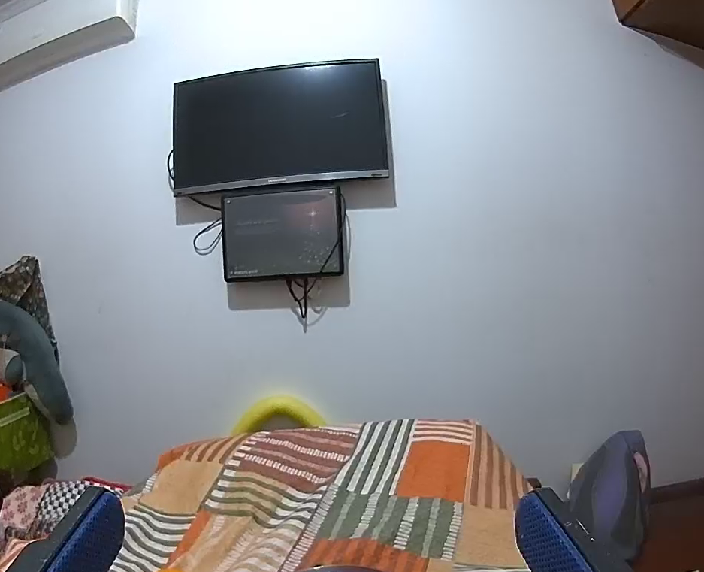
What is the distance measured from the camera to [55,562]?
69 mm

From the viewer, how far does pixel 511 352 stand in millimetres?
1532

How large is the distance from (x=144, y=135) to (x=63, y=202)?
1.389ft

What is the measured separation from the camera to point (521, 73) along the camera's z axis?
4.994 feet

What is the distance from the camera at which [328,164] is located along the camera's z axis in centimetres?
147.0

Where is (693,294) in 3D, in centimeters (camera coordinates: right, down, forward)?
(138.2, -3.4, 151.1)

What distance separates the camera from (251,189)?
4.900ft

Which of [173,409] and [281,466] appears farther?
[173,409]

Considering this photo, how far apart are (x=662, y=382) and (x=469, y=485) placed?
1321 millimetres

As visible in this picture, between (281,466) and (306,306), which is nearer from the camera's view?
(281,466)

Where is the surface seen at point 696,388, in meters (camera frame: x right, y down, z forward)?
(1.453, 0.350, 1.516)

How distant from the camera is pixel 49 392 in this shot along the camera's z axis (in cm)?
145.4

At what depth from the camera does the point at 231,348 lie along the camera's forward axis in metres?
1.557

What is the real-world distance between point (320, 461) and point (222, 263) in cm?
95.7

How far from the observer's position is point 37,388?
56.47 inches

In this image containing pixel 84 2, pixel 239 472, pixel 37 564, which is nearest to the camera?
pixel 37 564

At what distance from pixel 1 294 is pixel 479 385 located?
5.993ft

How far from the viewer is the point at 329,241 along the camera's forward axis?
1.465m

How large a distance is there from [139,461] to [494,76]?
6.456 ft

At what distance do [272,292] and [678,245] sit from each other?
1573 mm

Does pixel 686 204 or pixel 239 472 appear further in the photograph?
pixel 686 204

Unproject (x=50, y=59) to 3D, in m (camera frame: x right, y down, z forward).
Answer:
(-1.262, -1.062, 1.547)

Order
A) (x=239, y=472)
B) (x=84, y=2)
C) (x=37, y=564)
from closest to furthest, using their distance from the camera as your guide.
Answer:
(x=37, y=564)
(x=239, y=472)
(x=84, y=2)
